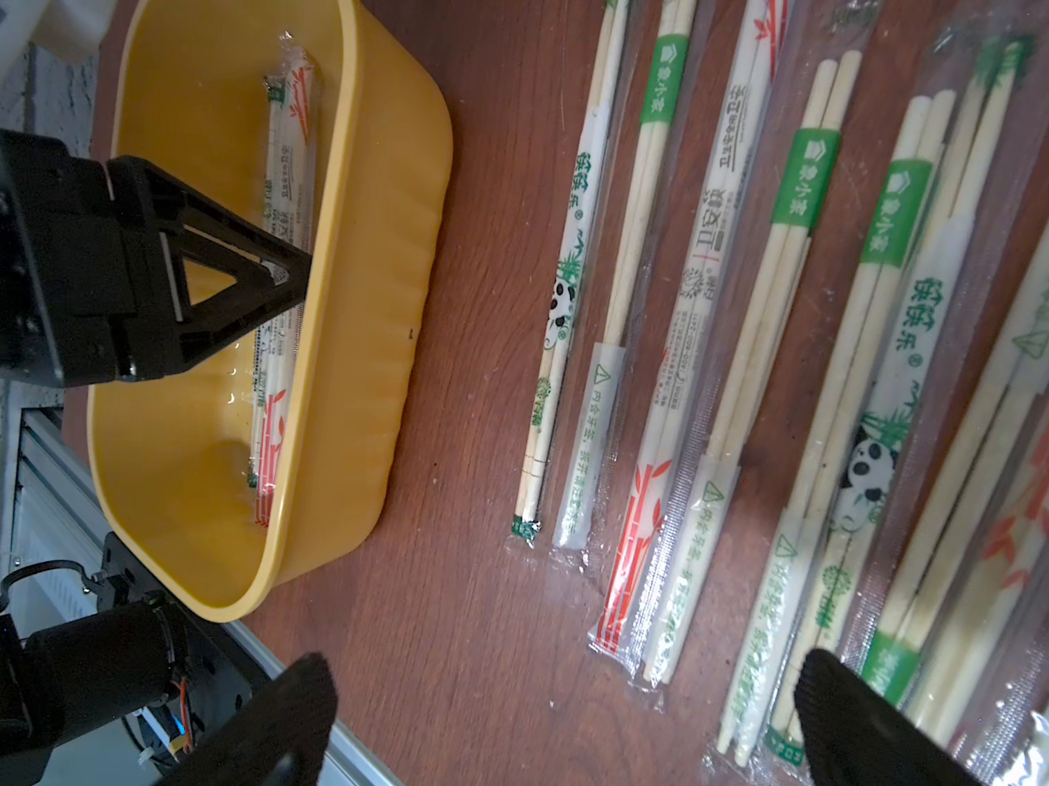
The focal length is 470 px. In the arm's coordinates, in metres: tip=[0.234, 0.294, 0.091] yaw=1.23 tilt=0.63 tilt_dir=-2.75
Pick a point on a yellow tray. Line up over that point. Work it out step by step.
Yellow tray: pixel (167, 430)
Where the gripper would land: (671, 571)
Error right in the image ~ -0.277 m
Error up in the image ~ 0.040 m
Image right, in the arm's axes = (cos(yaw), sin(yaw)) = (cos(1.23), sin(1.23)) = (0.334, 0.942)
Image up, in the arm's axes = (-sin(yaw), cos(yaw)) = (-0.942, 0.334)
Move = error right * image right + error up * image up = -0.277 * (0.334, 0.942) + 0.040 * (-0.942, 0.334) = (-0.130, -0.248) m
Goal = tip + move = (0.234, 0.294) + (-0.130, -0.248) = (0.104, 0.046) m
Distance to move = sqrt((-0.130)**2 + (-0.248)**2) = 0.280 m
Lined up already (within 0.02 m)? 0.280 >= 0.02, so no
